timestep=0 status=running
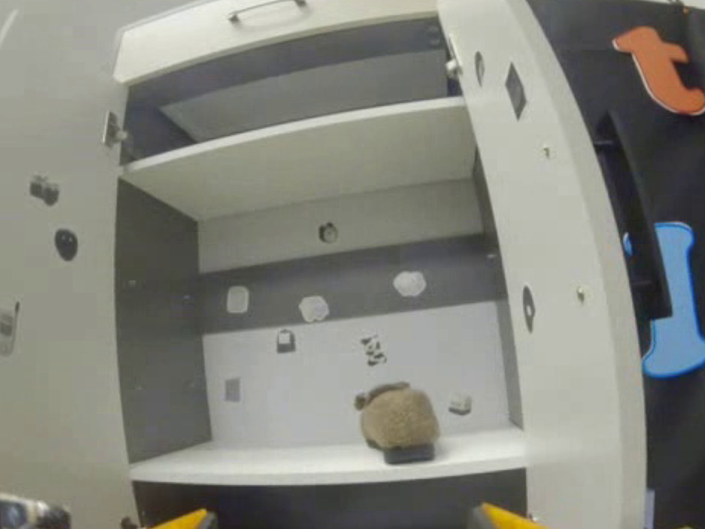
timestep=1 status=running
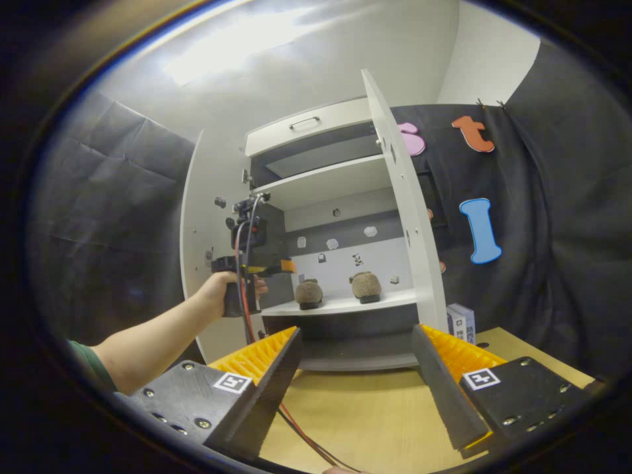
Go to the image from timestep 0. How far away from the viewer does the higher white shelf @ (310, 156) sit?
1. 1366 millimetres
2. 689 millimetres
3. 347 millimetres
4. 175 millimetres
2.
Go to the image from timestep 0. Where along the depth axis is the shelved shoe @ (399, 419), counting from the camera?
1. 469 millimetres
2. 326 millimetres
1.
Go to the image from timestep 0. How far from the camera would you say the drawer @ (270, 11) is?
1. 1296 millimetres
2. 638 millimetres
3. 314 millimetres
2.
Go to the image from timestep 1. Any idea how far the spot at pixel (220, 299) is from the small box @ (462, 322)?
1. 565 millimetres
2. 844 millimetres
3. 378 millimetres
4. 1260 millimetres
1.
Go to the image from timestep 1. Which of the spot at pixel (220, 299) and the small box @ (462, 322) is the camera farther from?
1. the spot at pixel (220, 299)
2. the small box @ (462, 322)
2.
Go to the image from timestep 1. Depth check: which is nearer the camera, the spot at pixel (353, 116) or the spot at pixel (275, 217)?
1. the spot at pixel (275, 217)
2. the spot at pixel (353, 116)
2.
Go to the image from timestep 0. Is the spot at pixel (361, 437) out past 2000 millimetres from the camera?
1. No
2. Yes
1.
